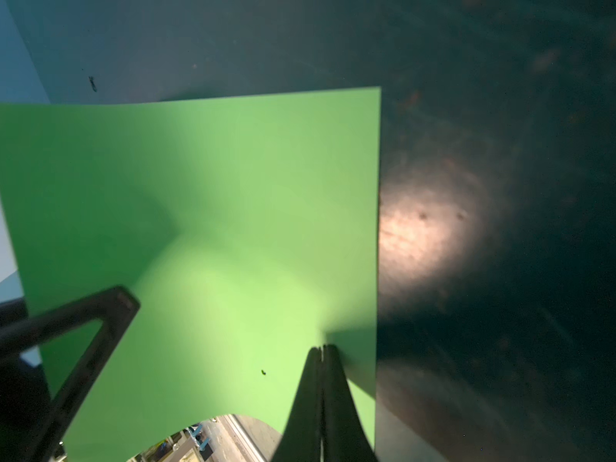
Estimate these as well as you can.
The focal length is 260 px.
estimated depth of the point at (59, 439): 4.0 in
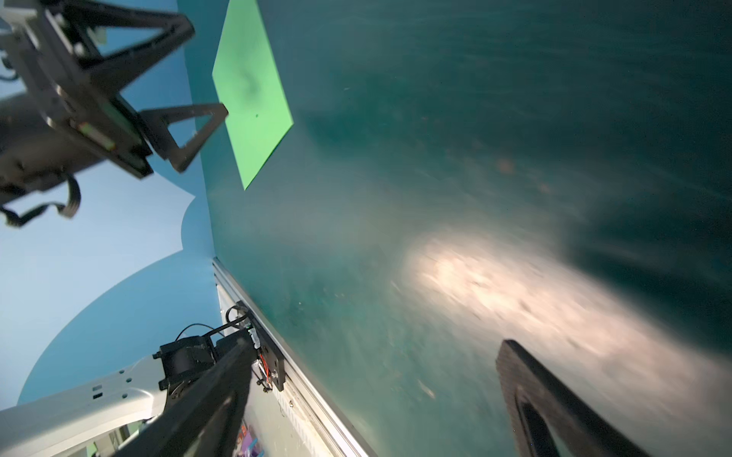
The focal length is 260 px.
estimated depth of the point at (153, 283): 24.5 in
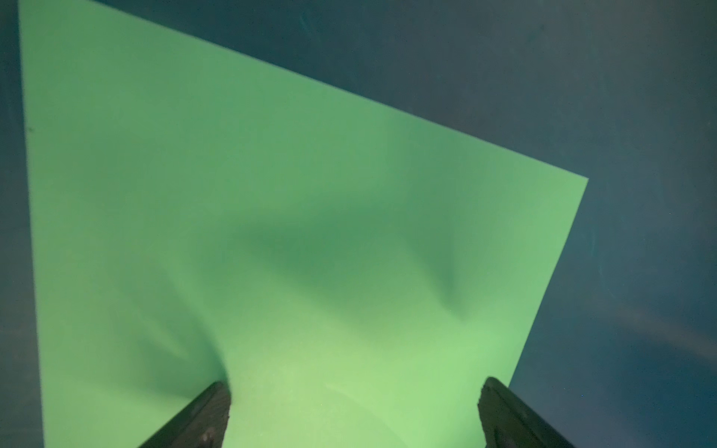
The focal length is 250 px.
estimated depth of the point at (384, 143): 3.4 in
